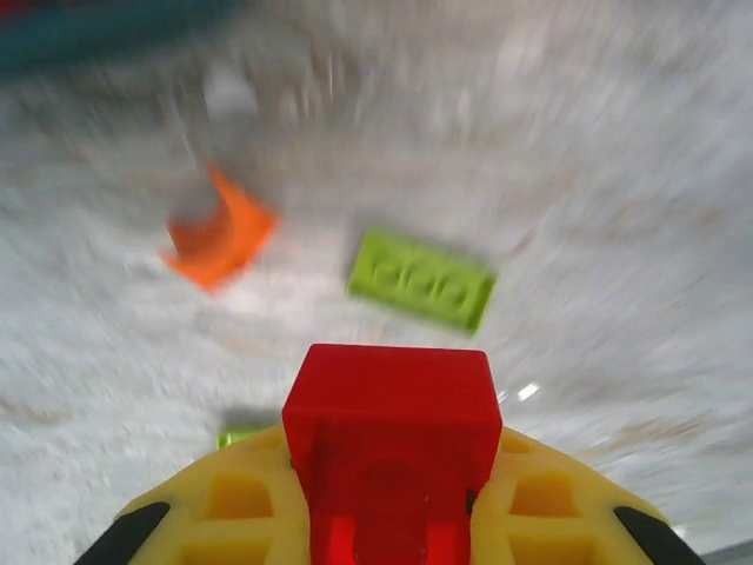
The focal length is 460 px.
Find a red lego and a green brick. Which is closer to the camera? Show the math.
Red lego: at (393, 467), depth ~ 6.4 cm
Green brick: at (432, 283), depth ~ 20.9 cm
Depths: 6.4 < 20.9
Answer: red lego
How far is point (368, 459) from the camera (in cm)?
6.5
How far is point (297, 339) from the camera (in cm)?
21.5
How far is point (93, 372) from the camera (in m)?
0.206
